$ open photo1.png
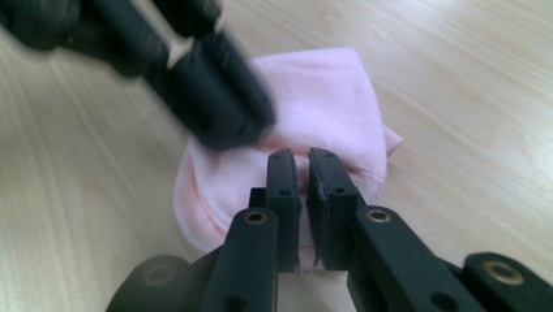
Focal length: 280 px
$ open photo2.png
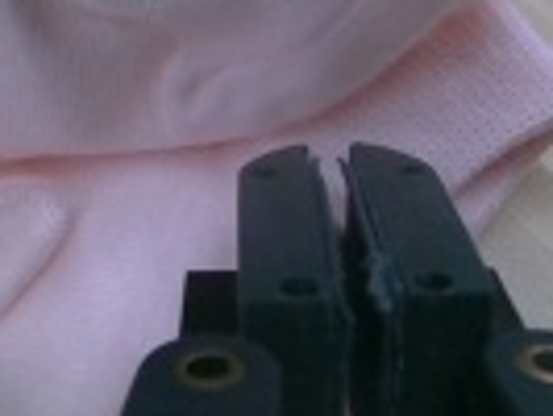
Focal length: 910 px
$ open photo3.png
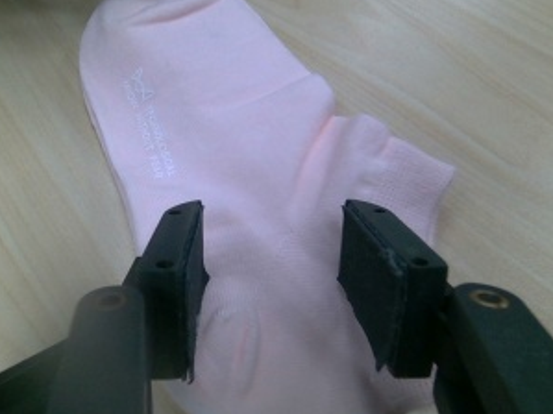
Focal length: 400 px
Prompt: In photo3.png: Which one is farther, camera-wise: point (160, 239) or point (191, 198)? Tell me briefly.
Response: Point (191, 198) is the farther one.

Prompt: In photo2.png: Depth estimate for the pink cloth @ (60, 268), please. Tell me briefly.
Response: It's about 10.4cm away.

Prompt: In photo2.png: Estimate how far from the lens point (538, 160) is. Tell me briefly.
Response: Estimated at 13.0cm.

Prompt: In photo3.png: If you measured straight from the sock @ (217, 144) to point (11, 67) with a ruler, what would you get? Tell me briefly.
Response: Approximately 10.6cm.

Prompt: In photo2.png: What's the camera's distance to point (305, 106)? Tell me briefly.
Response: That's 10.1cm.

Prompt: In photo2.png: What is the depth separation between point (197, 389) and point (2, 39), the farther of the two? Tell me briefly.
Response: Point (2, 39) sits 3.5cm further back.

